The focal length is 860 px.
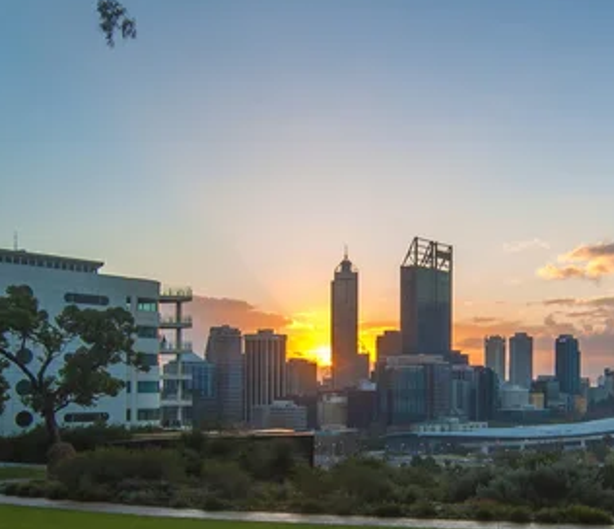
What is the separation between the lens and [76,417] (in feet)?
183

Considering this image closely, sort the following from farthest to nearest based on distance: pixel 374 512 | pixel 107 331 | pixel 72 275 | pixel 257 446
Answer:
1. pixel 72 275
2. pixel 107 331
3. pixel 257 446
4. pixel 374 512

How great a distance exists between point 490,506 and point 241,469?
293 inches

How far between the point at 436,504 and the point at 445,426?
175 feet

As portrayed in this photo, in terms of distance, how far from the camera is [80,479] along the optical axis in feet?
69.7

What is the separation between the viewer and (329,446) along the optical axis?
125 feet

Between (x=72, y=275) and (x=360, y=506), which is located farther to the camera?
(x=72, y=275)

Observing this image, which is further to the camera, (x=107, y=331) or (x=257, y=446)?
(x=107, y=331)

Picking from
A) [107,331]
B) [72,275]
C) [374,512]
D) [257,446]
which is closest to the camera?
[374,512]

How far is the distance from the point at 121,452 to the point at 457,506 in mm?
9541

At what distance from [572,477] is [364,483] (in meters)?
4.84

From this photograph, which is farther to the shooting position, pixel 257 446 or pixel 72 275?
pixel 72 275

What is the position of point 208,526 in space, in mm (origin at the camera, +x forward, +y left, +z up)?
(15375, 1761, -4710)

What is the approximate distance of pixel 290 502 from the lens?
19066 millimetres

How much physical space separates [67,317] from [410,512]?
19.5m

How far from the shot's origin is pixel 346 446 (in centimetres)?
4180

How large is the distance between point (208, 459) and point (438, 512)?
8432 millimetres

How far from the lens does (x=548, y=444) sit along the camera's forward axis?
50.6m

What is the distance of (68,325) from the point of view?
3320cm

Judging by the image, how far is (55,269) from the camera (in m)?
59.9

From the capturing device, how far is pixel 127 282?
62.5 metres

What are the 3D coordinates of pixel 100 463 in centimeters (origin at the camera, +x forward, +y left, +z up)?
(2236, 532, -516)

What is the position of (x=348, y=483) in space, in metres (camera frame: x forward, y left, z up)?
(20.13, -0.99, -5.19)
